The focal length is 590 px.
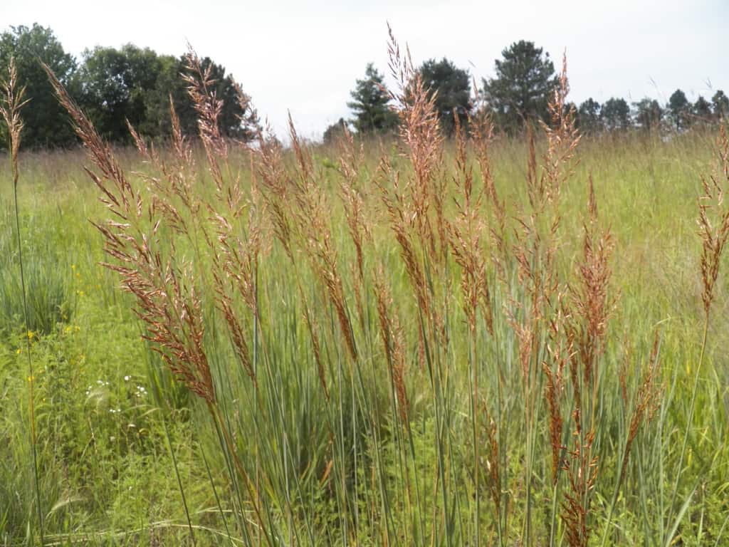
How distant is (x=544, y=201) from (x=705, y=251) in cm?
51

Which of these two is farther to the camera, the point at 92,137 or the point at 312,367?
the point at 312,367

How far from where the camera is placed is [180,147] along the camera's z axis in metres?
1.68

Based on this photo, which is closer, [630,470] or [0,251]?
[630,470]

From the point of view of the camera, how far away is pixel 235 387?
245 cm

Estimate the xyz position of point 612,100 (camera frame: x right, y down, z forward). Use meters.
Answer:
(18.62, -12.96, 44.34)

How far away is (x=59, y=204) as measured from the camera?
7.71m

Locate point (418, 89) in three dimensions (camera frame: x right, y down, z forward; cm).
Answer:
(11, -37, 117)

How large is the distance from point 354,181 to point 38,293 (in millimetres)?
3342

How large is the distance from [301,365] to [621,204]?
4.73 m

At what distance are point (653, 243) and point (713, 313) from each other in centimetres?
179

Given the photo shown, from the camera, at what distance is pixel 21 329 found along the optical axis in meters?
3.60

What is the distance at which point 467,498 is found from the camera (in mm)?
1893

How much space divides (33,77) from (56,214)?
2678 cm

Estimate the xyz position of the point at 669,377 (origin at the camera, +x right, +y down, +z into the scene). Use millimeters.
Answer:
(1436, 488, 2781)

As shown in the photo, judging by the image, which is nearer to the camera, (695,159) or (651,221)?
(651,221)

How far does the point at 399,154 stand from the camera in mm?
1287

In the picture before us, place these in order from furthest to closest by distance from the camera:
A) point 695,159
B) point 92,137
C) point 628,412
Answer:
point 695,159 → point 628,412 → point 92,137

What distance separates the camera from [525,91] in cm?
3884

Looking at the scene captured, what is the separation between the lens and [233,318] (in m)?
1.05

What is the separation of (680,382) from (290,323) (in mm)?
1795

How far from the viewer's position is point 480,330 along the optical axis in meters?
2.64

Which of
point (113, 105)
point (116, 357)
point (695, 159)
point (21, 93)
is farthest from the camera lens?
point (113, 105)
